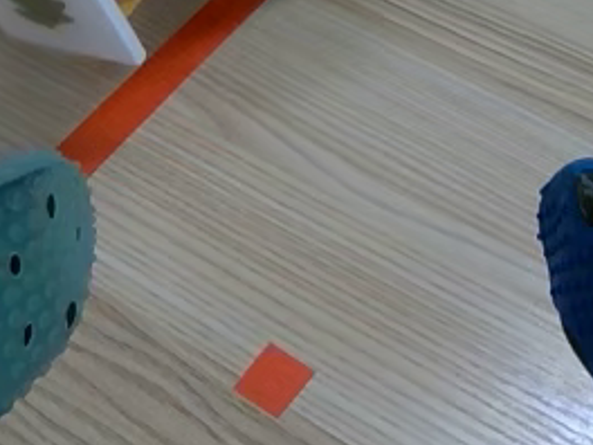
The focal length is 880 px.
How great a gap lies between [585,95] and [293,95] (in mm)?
122

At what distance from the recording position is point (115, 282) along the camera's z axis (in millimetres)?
323

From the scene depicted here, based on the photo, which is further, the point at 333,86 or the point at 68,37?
the point at 333,86

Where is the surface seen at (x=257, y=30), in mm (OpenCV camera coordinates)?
(-17, -84, 382)

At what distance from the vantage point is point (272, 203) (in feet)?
1.10

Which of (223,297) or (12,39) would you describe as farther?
(12,39)

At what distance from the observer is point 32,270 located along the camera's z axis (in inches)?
4.87

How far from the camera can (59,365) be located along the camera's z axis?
12.12 inches

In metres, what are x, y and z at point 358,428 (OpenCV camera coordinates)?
(0.021, 0.067, 0.290)

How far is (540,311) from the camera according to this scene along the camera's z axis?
308mm

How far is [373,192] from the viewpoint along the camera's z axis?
0.34 meters

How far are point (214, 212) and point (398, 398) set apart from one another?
99mm

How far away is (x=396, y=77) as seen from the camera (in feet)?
1.20

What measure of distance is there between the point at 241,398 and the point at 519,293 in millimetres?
104

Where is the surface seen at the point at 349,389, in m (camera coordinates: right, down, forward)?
(0.018, 0.055, 0.297)

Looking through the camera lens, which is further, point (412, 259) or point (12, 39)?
point (12, 39)

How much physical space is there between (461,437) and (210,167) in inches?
5.49

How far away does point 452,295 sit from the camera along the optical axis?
0.31 meters

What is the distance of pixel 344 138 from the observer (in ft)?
1.15

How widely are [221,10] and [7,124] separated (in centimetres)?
10.1

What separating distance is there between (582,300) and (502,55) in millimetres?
269
